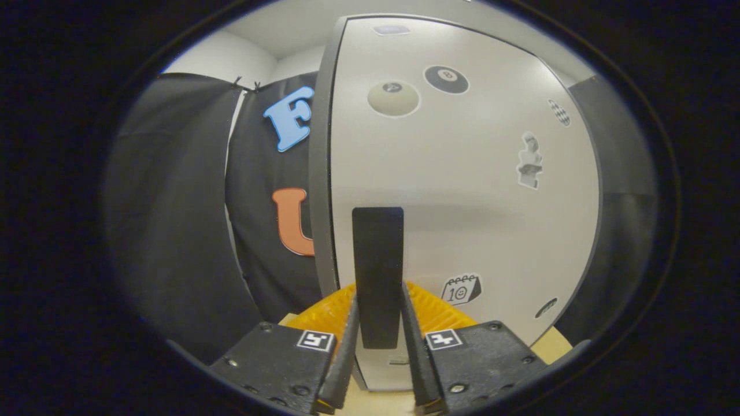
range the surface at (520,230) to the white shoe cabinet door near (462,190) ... 8.4cm
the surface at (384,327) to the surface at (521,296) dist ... 17.5cm
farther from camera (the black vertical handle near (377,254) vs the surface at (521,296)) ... The surface at (521,296)
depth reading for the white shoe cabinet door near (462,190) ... 14.9cm
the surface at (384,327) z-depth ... 13.5cm
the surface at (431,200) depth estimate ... 15.1cm
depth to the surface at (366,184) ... 14.9cm
